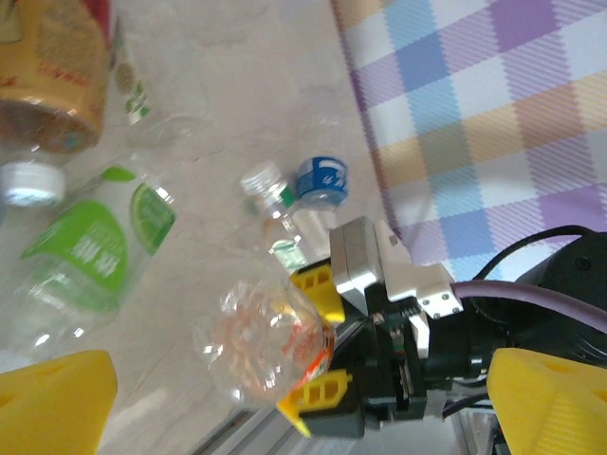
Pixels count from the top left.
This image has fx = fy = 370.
Answer right or left: where is the white cap at <28, 184> relative to the green lime label at <153, 217> in the photo? Left.
Quick check: is the green lime label at <153, 217> narrow enough for fingers that open to 6.8 centimetres? Reply YES or NO. YES.
